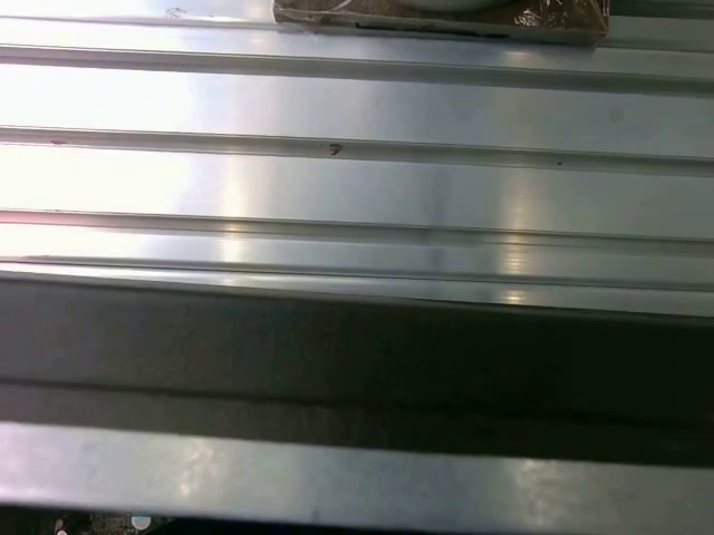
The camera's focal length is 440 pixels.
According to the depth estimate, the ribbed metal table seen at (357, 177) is 0.22 m from the camera.
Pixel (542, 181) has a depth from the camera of 0.22 m.
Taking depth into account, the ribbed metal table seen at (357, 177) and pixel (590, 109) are 0.12 m apart.
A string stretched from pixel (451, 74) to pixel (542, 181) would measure 0.07 m.
